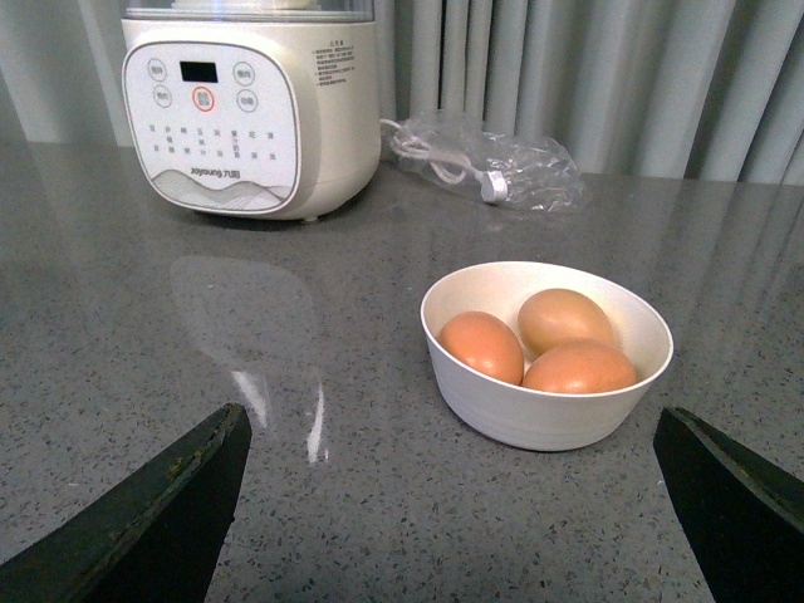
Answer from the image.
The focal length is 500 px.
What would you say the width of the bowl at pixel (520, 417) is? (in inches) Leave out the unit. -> 4.1
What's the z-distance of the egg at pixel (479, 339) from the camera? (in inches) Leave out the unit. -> 9.3
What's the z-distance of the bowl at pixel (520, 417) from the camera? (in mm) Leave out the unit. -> 207
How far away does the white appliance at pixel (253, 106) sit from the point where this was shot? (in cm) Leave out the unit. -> 37.6
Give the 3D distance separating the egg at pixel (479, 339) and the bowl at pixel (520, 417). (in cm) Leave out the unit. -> 4.4
